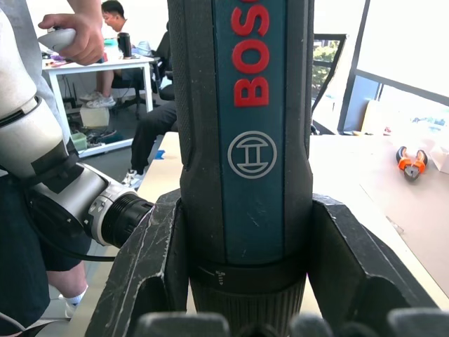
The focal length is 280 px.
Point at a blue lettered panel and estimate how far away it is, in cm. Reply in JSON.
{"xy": [242, 140], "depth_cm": 6.6}
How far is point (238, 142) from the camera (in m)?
0.066
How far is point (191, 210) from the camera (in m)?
0.074
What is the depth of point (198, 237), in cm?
7.6
